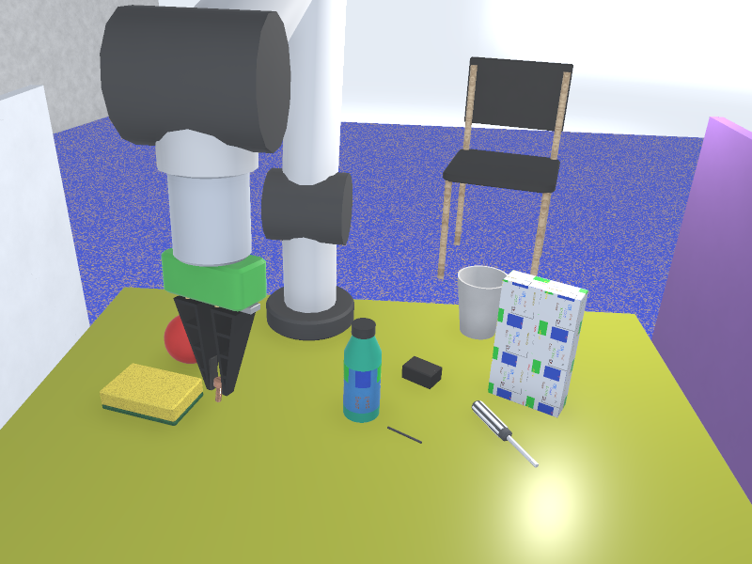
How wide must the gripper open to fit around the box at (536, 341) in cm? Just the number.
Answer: 10.4
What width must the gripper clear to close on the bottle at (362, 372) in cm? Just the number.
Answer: 4.6
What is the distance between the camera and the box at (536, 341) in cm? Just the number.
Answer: 83.5
